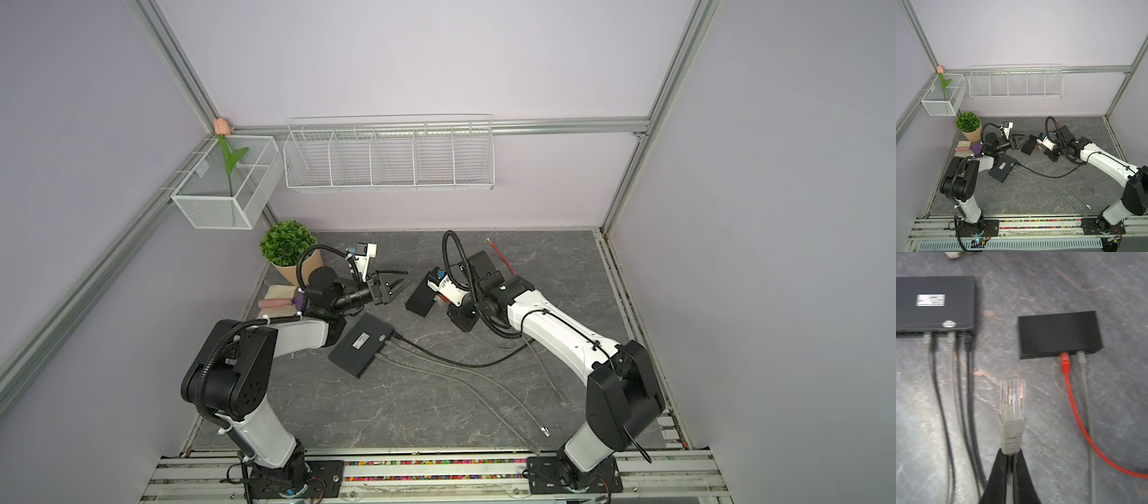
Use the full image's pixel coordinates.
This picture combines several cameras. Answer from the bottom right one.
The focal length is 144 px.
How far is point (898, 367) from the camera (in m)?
0.260
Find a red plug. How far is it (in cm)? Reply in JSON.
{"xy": [1065, 364], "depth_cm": 24.6}
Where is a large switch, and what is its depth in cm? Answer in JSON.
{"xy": [930, 305], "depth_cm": 25.6}
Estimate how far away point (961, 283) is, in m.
0.264
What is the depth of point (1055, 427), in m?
0.243
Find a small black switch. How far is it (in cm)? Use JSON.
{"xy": [1059, 333], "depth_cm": 24.7}
